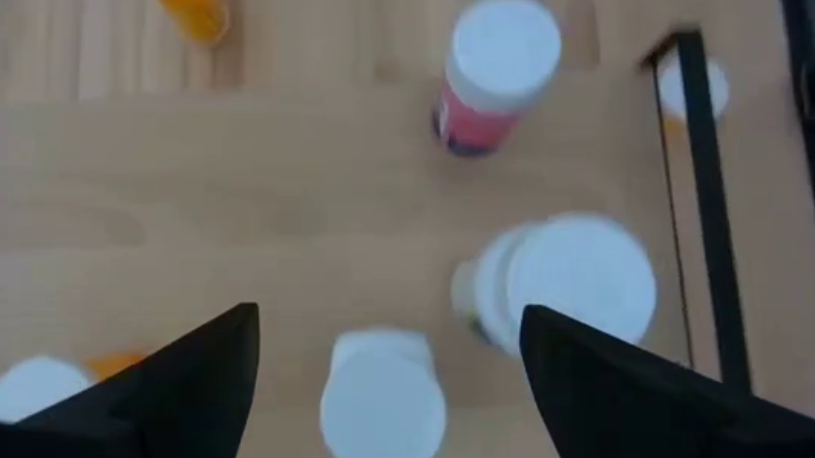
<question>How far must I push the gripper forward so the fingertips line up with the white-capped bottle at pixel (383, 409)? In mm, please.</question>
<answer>Something like 30 millimetres.</answer>
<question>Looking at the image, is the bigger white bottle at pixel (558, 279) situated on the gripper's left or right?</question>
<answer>Right.</answer>
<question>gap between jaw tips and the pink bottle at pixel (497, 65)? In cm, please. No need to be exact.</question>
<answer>About 11 centimetres from the pink bottle at pixel (497, 65).</answer>
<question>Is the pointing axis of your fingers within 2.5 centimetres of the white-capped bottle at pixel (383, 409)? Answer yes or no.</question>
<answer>No</answer>
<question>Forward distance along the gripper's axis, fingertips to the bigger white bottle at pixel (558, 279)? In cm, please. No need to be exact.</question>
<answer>Estimated 4 centimetres.</answer>
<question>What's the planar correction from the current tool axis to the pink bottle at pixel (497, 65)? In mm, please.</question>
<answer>The alignment correction needed for the pink bottle at pixel (497, 65) in the gripper frame is 40 millimetres right and 56 millimetres up.</answer>
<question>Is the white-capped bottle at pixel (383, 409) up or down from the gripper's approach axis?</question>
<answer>In the gripper's frame, pointing straight at the white-capped bottle at pixel (383, 409) requires the gripper to move down.</answer>
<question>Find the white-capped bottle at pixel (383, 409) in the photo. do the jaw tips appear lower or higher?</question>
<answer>In the photo, the jaw tips appear higher than the white-capped bottle at pixel (383, 409).</answer>
